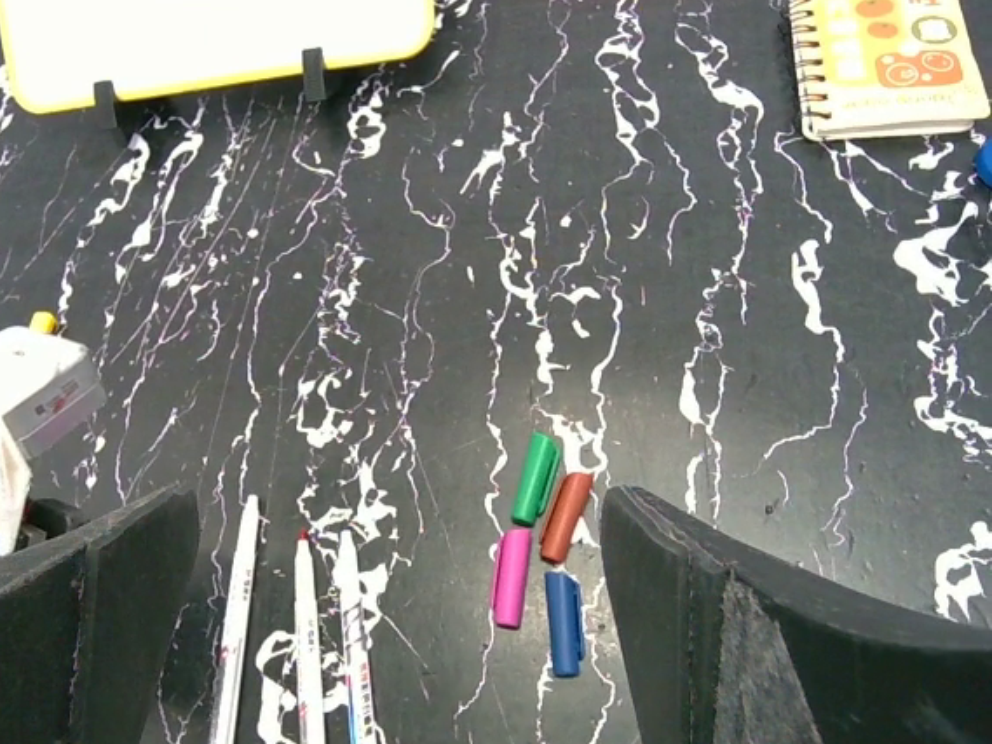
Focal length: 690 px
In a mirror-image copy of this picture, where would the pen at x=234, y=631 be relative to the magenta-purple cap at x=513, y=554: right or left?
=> right
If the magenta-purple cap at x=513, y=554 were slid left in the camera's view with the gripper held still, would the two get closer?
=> yes
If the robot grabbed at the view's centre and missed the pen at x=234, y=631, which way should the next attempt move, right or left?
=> left
